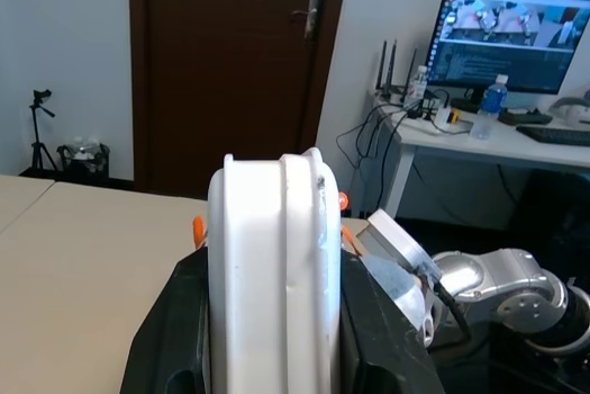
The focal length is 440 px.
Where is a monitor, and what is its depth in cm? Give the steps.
Location: (502, 42)
Endpoints: (433, 33), (575, 46)
Span in pixels = √((575 - 433)² + (46 - 33)²) = 143 px
Physical span ≈ 58.9 cm
Depth = focal length · physical span / span in pixels = 440 · 58.9 / 143 = 181.2 cm
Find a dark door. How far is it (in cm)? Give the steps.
Location: (220, 74)
Endpoints: (133, 84), (325, 84)
Span in pixels = 325 - 133 = 192 px
Physical span ≈ 96.9 cm
Depth = focal length · physical span / span in pixels = 440 · 96.9 / 192 = 222.1 cm
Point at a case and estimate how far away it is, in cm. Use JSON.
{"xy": [277, 312], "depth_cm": 9.4}
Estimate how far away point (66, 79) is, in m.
2.249
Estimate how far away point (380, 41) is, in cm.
208.2
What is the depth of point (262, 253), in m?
0.095
